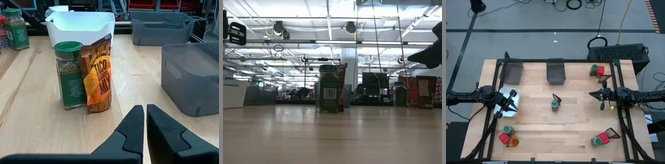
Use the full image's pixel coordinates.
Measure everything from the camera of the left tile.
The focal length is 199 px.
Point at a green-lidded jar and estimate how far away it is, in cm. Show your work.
Position in the image: (71, 74)
Edges: (68, 41), (71, 108)
Span in pixels = √((71 − 68)² + (108 − 41)²) = 67 px
Physical span ≈ 11.2 cm
Distance = focal length × physical span ÷ span in pixels = 199 × 11.2 ÷ 67 = 33.3 cm
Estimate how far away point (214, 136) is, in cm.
29.8
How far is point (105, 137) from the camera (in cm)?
28.7
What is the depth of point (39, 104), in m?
0.344
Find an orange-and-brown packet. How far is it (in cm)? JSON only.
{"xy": [97, 76], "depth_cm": 30.7}
